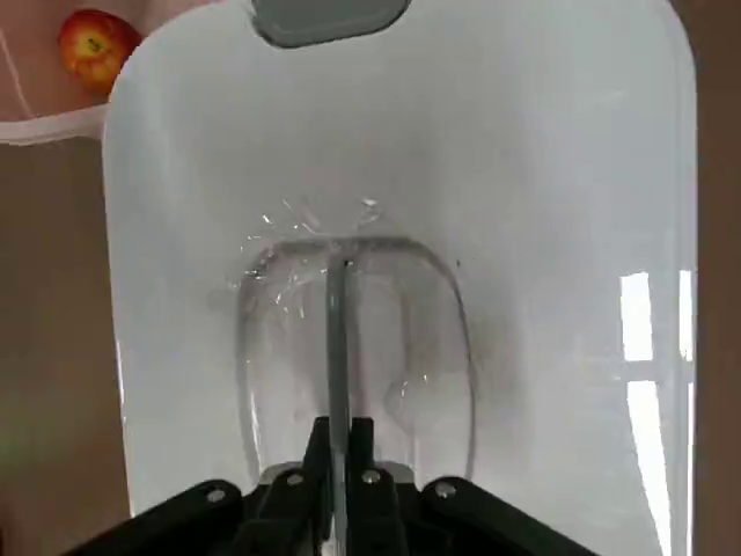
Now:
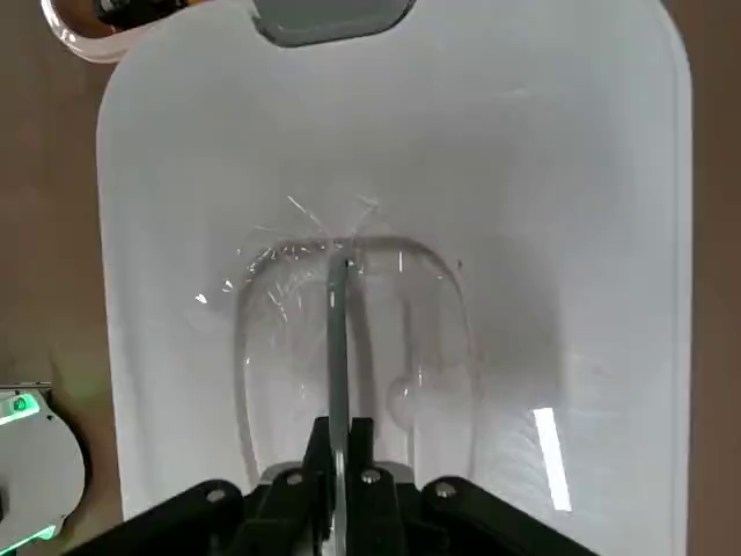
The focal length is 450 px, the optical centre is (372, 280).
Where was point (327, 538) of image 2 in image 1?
on the gripper
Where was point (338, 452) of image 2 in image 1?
moved
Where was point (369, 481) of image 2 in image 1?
on the gripper
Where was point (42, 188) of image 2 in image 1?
out of view
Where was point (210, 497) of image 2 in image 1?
on the gripper
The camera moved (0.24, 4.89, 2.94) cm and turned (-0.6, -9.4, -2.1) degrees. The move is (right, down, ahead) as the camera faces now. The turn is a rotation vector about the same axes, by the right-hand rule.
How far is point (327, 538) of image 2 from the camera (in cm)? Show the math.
Match in image 1: it moves with the camera, so can't triangulate
Depth ~ 11.9 cm
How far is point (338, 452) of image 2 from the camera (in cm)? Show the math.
Match in image 1: it moved, so can't triangulate
Depth ~ 13.8 cm
